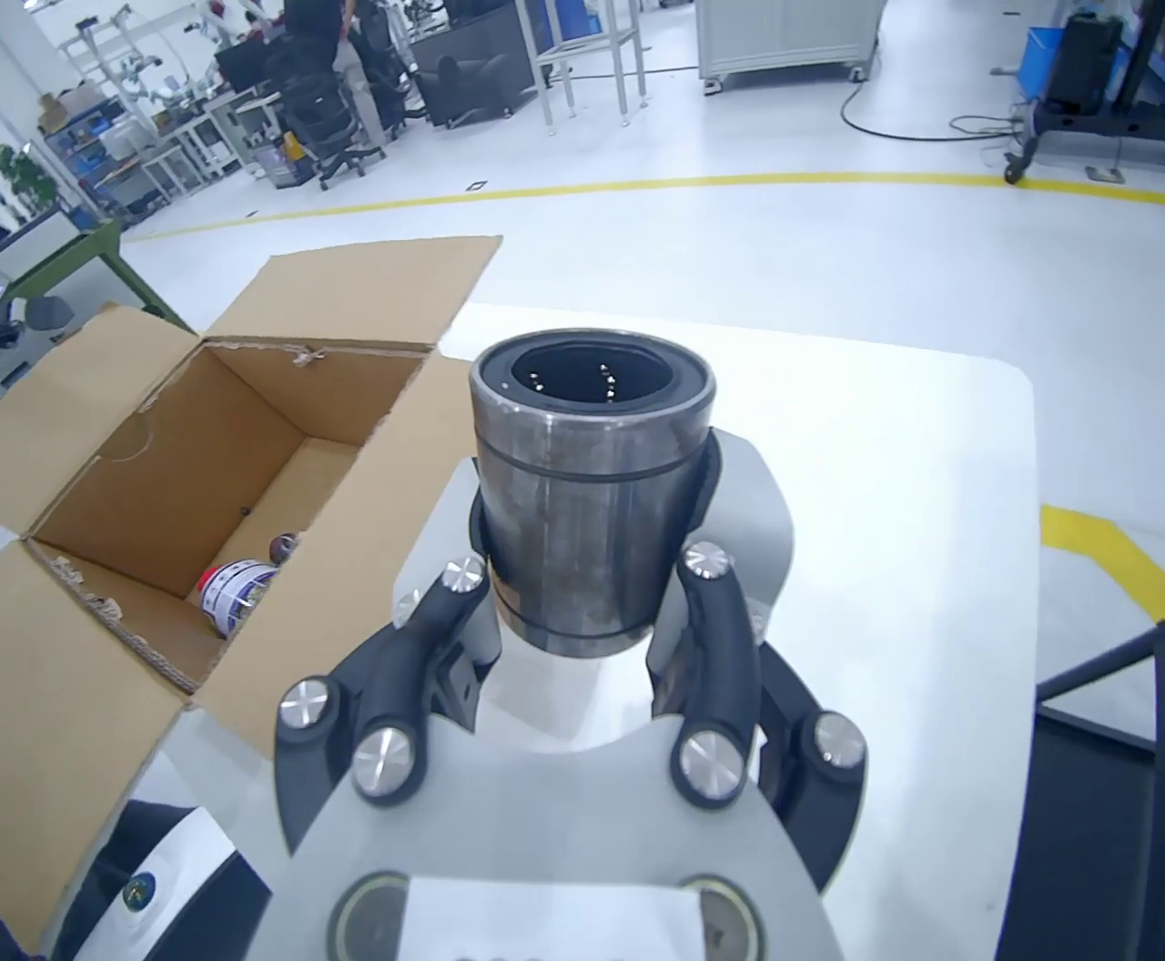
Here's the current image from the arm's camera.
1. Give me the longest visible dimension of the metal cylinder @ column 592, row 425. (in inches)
around 3.2 in
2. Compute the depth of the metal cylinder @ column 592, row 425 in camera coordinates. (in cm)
About 7.9 cm from the camera.
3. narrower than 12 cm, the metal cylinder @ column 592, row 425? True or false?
True
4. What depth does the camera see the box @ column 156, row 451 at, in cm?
About 39.3 cm from the camera.
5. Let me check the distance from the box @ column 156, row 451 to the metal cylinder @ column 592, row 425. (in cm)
50.6 cm
